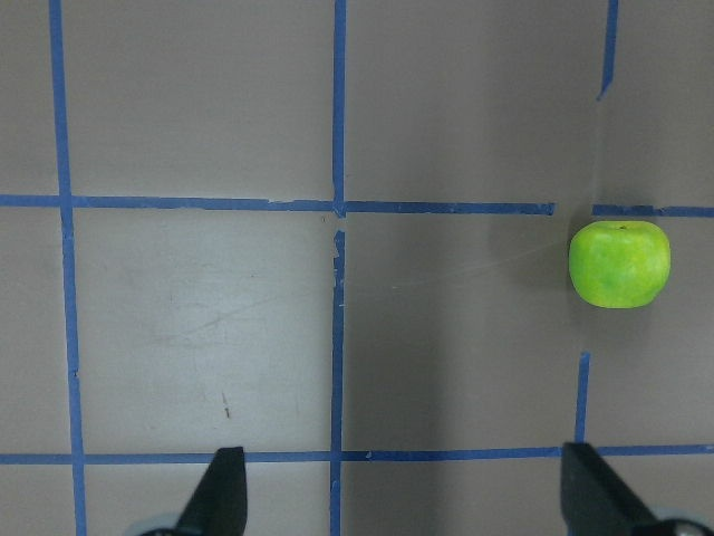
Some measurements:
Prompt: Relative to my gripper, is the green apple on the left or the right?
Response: right

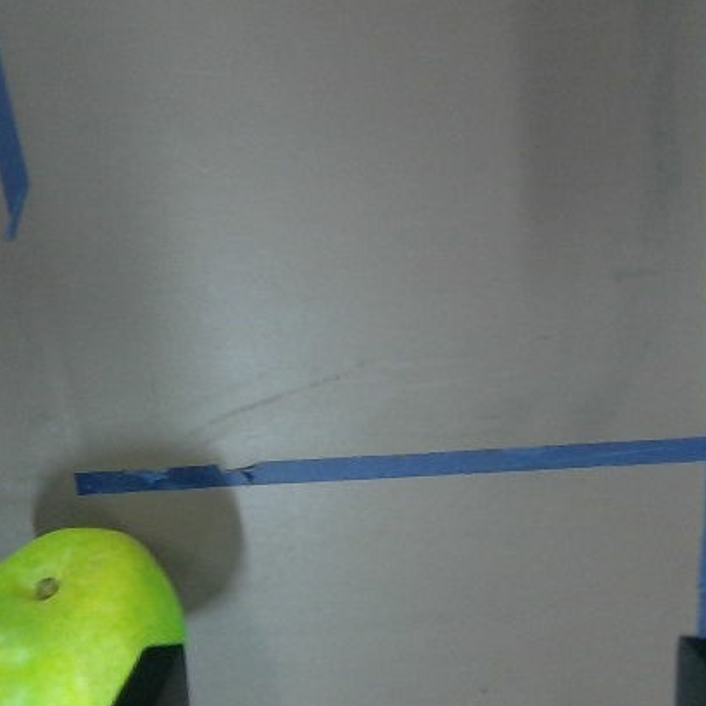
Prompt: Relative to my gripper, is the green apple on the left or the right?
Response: left

